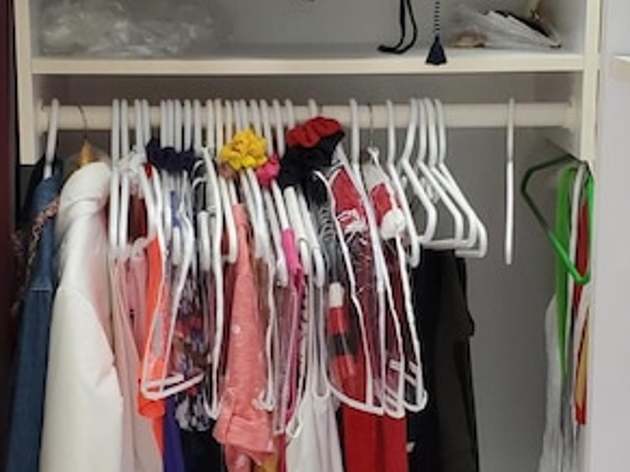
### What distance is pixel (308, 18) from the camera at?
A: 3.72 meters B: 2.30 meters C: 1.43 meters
A

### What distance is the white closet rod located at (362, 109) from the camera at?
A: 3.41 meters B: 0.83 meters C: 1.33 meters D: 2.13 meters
A

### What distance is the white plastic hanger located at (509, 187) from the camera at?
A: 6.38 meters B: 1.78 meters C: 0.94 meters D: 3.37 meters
D

